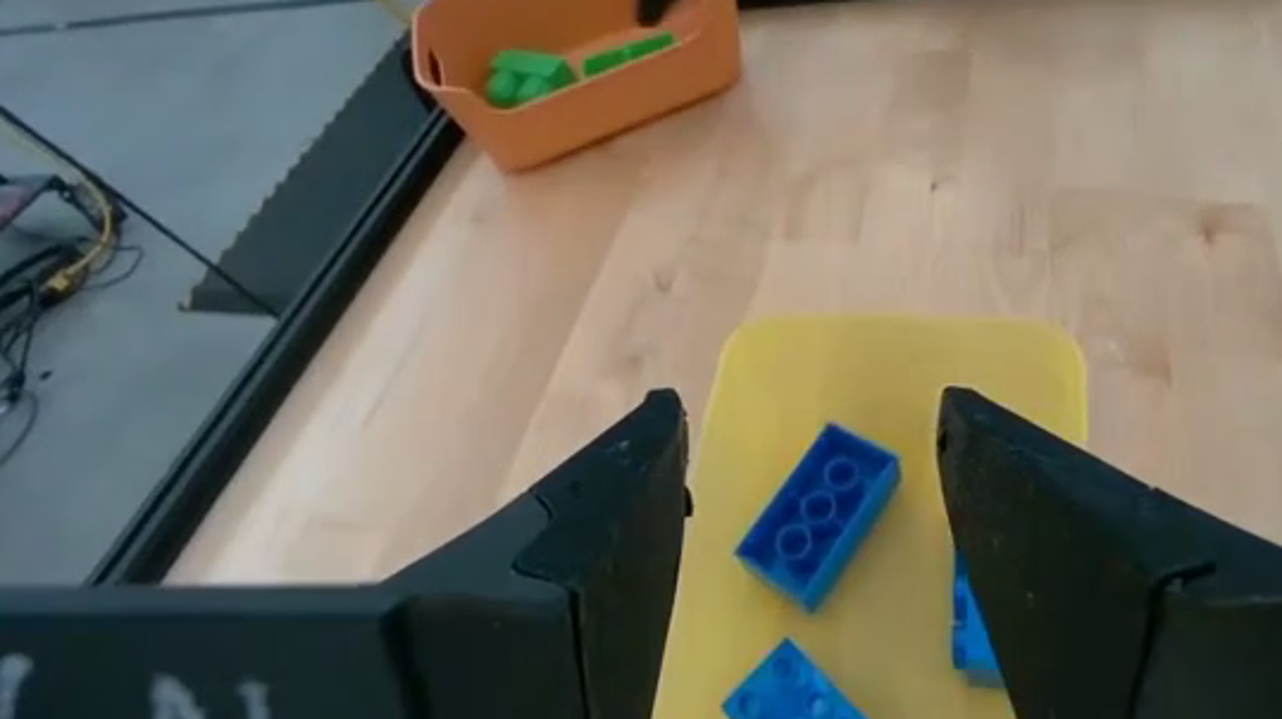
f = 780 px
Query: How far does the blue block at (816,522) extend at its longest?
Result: 65 mm
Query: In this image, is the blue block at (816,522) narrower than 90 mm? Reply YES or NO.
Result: YES
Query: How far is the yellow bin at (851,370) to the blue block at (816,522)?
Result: 59 mm
